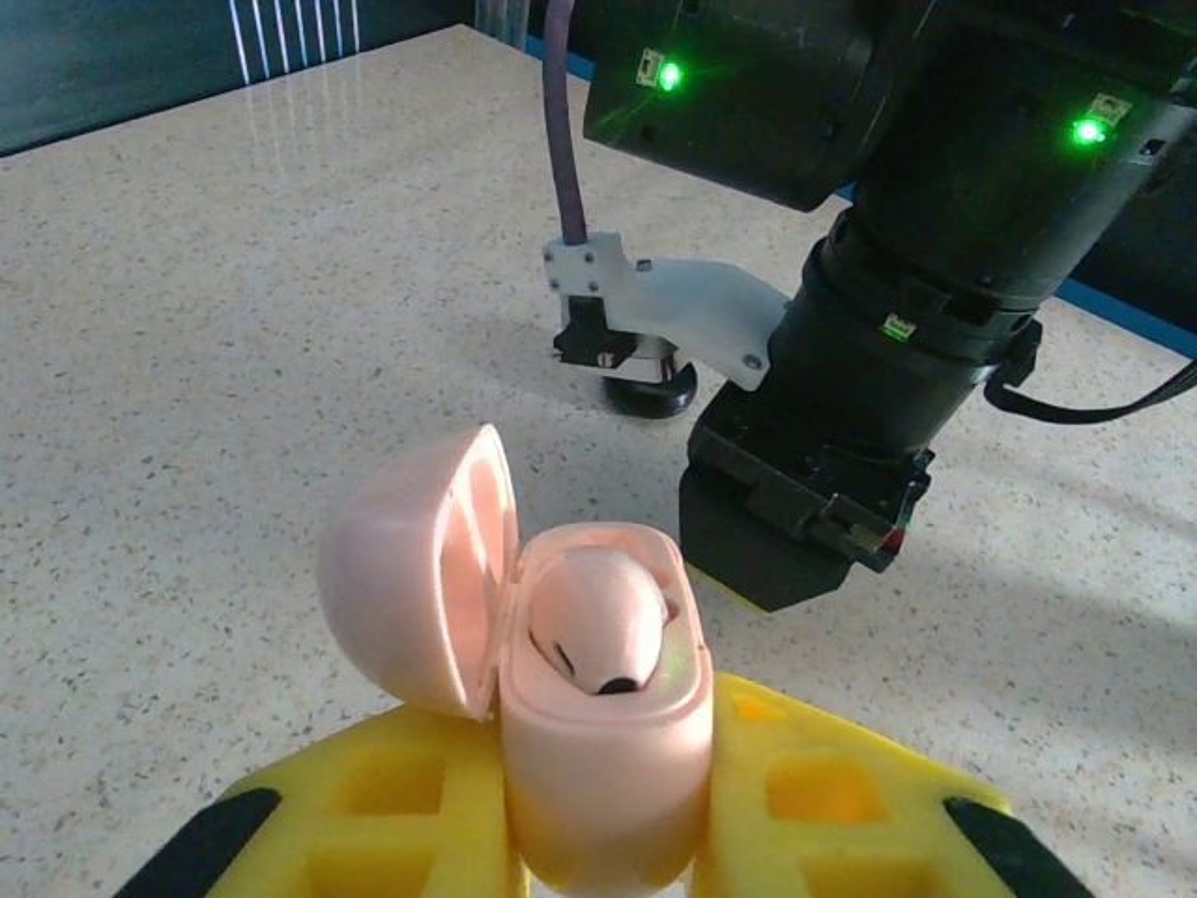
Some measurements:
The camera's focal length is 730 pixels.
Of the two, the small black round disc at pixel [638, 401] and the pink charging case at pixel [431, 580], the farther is the small black round disc.
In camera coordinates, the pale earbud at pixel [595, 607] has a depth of 7 cm.
